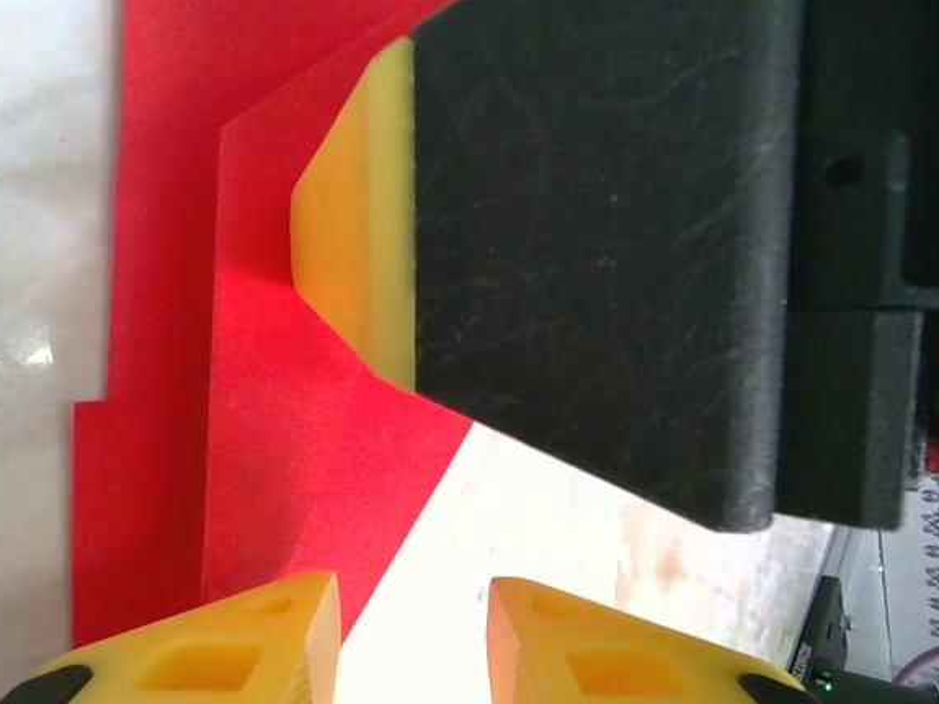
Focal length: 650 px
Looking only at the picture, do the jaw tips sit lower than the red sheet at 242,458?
yes

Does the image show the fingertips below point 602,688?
no

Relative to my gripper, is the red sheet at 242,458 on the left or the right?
left

